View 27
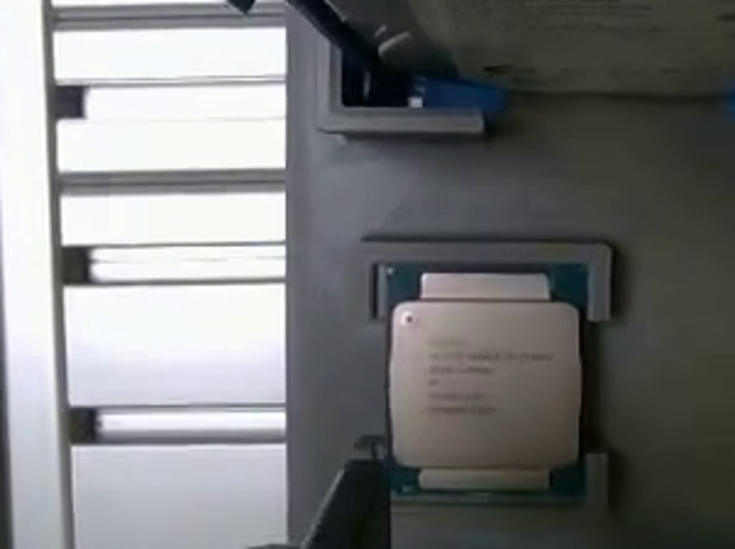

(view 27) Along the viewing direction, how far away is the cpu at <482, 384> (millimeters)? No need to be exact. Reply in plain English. The cpu at <482, 384> sits 213 mm from the camera.
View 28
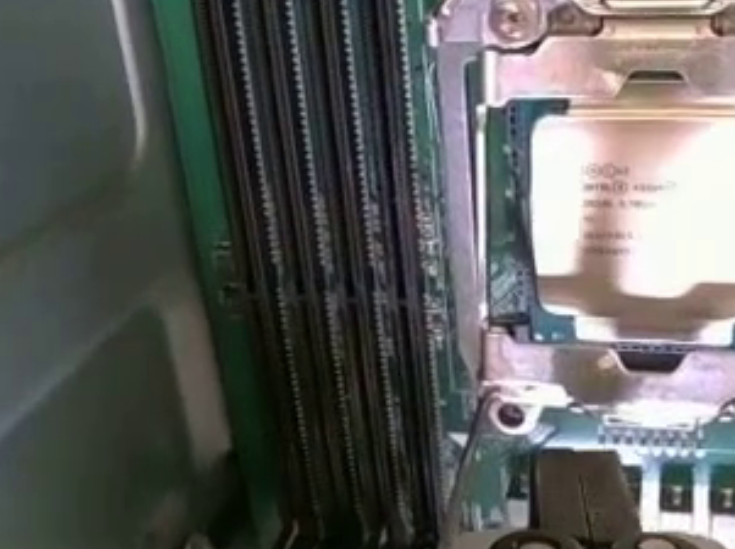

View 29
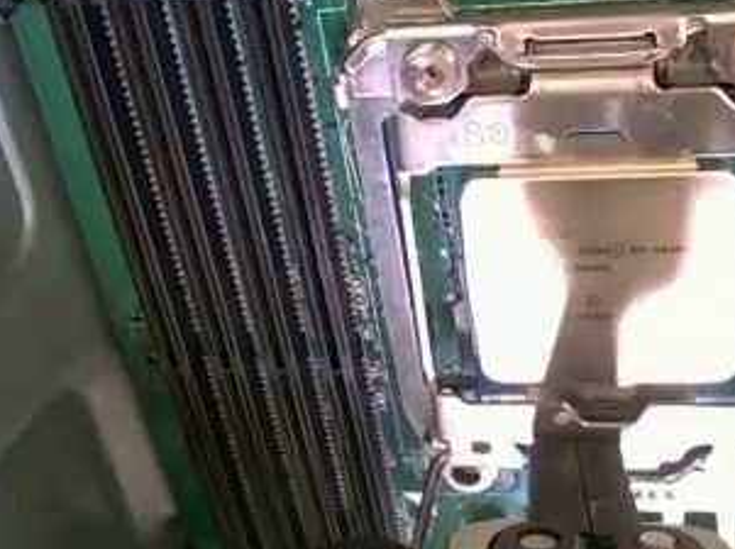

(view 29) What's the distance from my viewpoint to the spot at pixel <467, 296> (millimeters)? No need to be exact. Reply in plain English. Looking through the camera, the spot at pixel <467, 296> is about 156 mm away.
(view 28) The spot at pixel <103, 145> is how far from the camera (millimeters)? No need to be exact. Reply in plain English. The z-distance from the camera to the spot at pixel <103, 145> is 174 mm.
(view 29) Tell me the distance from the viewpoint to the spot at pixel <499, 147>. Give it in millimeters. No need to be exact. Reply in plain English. From the lens, the spot at pixel <499, 147> is about 140 mm away.
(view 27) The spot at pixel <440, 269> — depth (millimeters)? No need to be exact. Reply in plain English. The spot at pixel <440, 269> sits 215 mm from the camera.
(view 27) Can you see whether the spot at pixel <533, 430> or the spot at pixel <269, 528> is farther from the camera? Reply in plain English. Ranking the spot at pixel <533, 430> and the spot at pixel <269, 528> by depth, the farther comes out as the spot at pixel <269, 528>.
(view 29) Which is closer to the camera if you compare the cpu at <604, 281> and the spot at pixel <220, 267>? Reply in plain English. Between the spot at pixel <220, 267> and the cpu at <604, 281>, the nearer to the camera turns out to be the cpu at <604, 281>.
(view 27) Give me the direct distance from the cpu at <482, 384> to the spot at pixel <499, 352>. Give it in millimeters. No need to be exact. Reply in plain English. Measured point to point, the cpu at <482, 384> and the spot at pixel <499, 352> are 8 mm apart.
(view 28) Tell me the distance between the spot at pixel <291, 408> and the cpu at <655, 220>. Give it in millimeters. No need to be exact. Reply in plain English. The distance separating the spot at pixel <291, 408> and the cpu at <655, 220> is roughly 90 mm.
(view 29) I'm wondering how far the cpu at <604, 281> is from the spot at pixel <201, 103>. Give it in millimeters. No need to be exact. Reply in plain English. Between the spot at pixel <201, 103> and the cpu at <604, 281>, the distance is 68 mm.
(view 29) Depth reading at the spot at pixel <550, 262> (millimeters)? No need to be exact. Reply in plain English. As far as I can tell, the spot at pixel <550, 262> is 147 mm from the camera.
